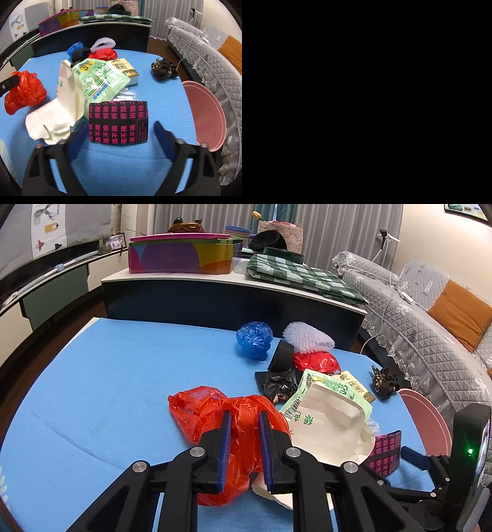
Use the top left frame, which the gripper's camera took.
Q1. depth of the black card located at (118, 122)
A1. approximately 11.0 cm

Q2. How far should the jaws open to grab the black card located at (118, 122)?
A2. approximately 7.7 cm

